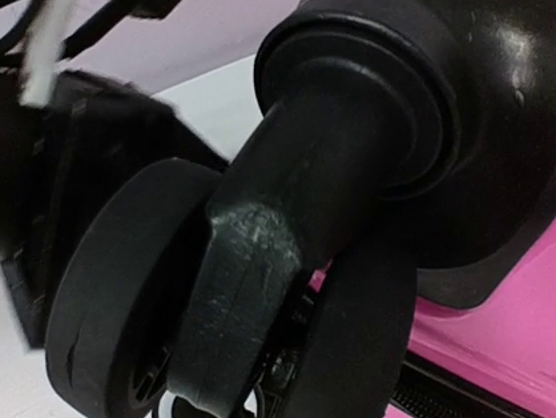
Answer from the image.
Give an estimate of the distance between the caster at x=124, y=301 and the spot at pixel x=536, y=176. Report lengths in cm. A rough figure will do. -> 8
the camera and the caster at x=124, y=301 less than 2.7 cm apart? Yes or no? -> No
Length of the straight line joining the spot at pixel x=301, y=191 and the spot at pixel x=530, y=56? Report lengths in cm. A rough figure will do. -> 5
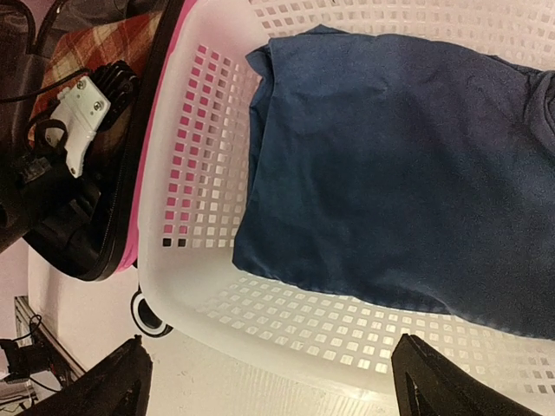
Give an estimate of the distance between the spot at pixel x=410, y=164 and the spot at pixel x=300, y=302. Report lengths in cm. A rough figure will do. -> 13
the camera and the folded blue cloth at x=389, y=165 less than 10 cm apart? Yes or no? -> No
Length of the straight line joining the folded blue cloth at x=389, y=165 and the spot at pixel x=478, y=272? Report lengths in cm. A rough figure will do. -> 10
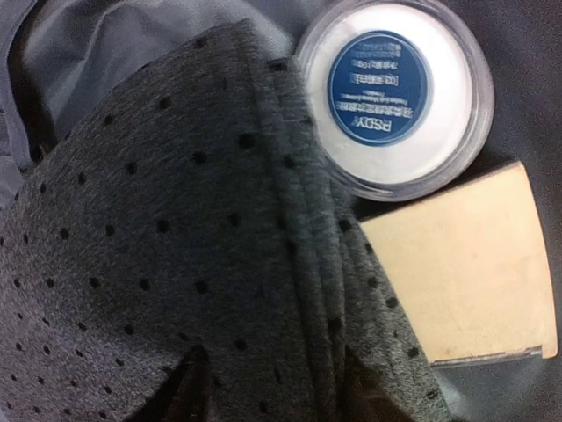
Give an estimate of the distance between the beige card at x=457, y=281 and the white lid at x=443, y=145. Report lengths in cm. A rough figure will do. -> 5
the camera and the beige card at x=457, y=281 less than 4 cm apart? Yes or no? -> No
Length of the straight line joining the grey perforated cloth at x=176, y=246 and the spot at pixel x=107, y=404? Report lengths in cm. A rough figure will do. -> 9
